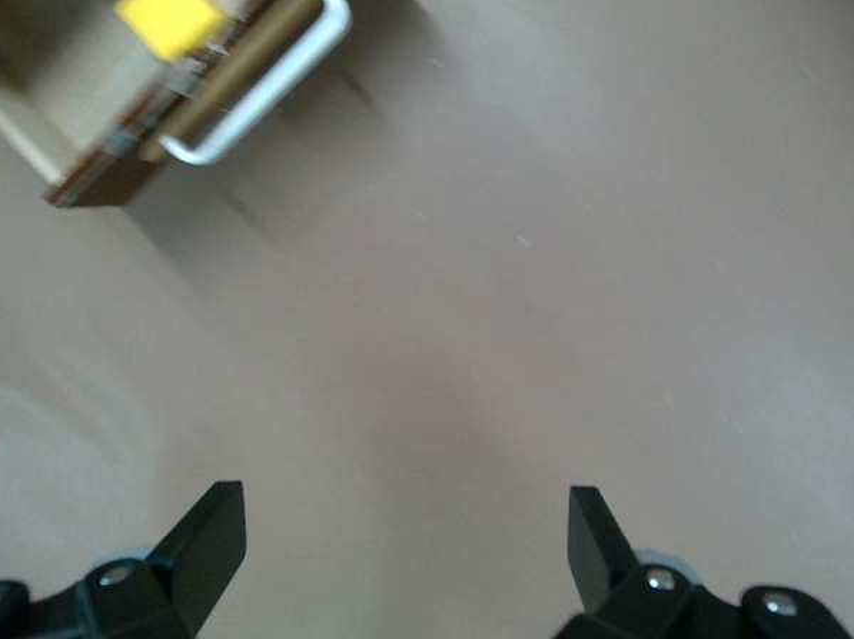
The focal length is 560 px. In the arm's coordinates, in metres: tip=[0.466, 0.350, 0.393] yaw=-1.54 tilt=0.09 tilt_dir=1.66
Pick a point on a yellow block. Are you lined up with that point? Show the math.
Yellow block: at (166, 9)
Spot straight below the gripper: (468, 308)
Gap right in the image ≈ -0.199 m
Gap up in the image ≈ 0.233 m
Image right, in the arm's axes = (cos(yaw), sin(yaw)) = (cos(-1.54), sin(-1.54)) = (0.031, -1.000)
Image up, in the arm's axes = (-sin(yaw), cos(yaw)) = (1.000, 0.031)
Move = gap right × image right + gap up × image up = -0.199 × (0.031, -1.000) + 0.233 × (1.000, 0.031) = (0.227, 0.206) m
Target = tip + move = (0.466, 0.350) + (0.227, 0.206) = (0.693, 0.556) m
Distance to move = √(0.227² + 0.206²) = 0.307 m
Lined up (within 0.02 m)? 0.307 ≥ 0.02, so no
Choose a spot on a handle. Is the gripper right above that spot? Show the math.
Handle: at (332, 25)
Spot straight below the gripper: (468, 308)
Gap right in the image ≈ -0.088 m
Gap up in the image ≈ 0.226 m
Image right, in the arm's axes = (cos(yaw), sin(yaw)) = (cos(-1.54), sin(-1.54)) = (0.031, -1.000)
Image up, in the arm's axes = (-sin(yaw), cos(yaw)) = (1.000, 0.031)
Move = gap right × image right + gap up × image up = -0.088 × (0.031, -1.000) + 0.226 × (1.000, 0.031) = (0.223, 0.095) m
Target = tip + move = (0.466, 0.350) + (0.223, 0.095) = (0.689, 0.445) m
Distance to move = √(0.223² + 0.095²) = 0.242 m
Lined up (within 0.02 m)? 0.242 ≥ 0.02, so no
